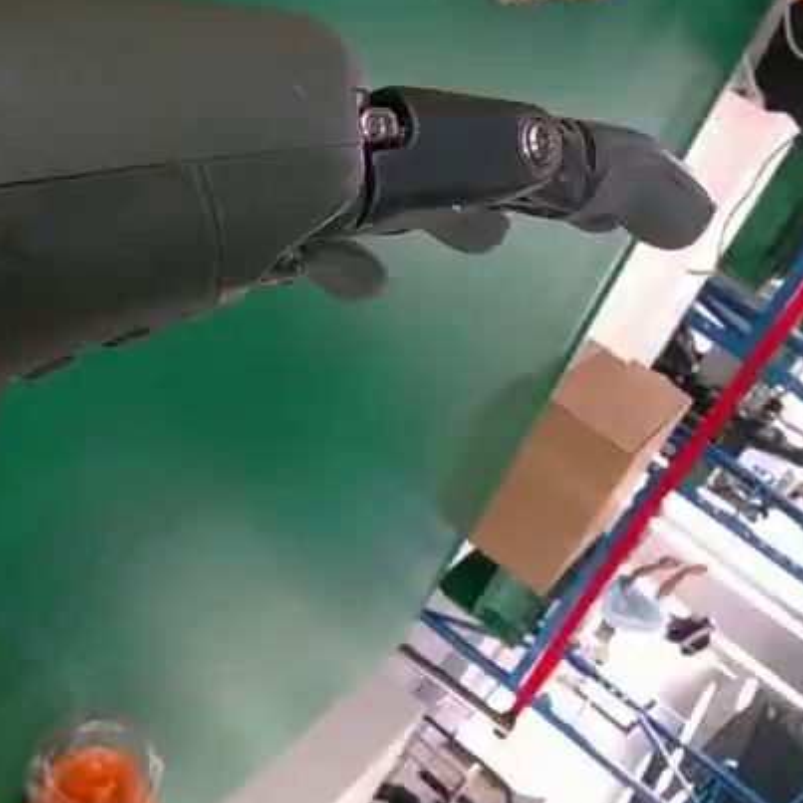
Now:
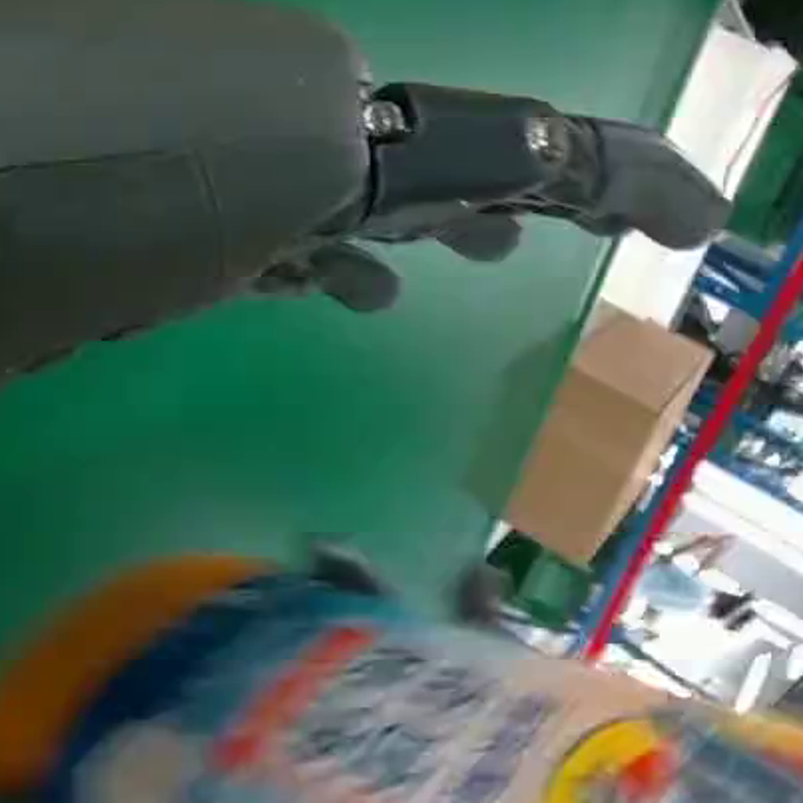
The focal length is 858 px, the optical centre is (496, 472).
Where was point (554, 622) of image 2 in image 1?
[509, 634]
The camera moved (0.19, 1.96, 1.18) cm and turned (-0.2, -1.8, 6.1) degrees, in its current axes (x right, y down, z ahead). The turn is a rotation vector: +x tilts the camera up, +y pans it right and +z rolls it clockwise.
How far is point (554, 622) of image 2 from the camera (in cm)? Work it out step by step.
Same point in image 1: (509, 634)
Lens distortion: small
Corrected for the turn = (509, 634) rotated by (0.2, 1.8, -6.1) degrees = (553, 627)
Shift in y = 627 - 622 = 5 px, too small to triangulate
Estimated depth ≈ 253.3 cm
